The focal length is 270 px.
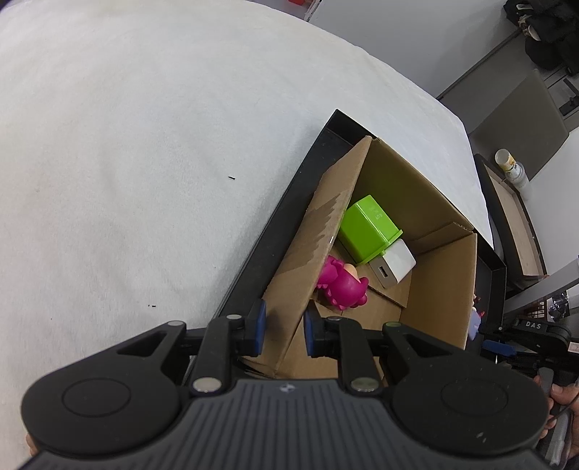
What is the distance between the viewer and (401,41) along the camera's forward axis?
39.40 inches

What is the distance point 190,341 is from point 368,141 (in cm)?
17.5

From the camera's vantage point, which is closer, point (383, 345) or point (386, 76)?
point (383, 345)

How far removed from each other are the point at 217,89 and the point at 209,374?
295 millimetres

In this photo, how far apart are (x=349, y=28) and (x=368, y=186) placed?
1.360 metres

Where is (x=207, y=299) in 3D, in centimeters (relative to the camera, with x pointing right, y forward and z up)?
(-5.8, 18.7, -4.5)

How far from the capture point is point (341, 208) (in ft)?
0.499

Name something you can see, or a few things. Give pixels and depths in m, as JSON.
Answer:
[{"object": "cardboard box", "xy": [439, 297], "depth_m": 0.211}]

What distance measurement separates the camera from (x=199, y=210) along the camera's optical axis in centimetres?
20.8

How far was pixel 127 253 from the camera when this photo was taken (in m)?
0.173

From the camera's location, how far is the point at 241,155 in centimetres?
24.4

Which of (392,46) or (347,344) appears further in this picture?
(392,46)

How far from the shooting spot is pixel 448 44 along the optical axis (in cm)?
90.5

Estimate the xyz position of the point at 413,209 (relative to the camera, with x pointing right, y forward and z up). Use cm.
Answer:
(12.4, 23.1, 2.8)

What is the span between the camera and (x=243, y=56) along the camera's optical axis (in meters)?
0.303

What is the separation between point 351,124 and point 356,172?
0.170 m

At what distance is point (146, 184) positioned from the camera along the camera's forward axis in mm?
196

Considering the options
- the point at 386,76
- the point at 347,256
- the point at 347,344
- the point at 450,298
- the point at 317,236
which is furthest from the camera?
the point at 386,76
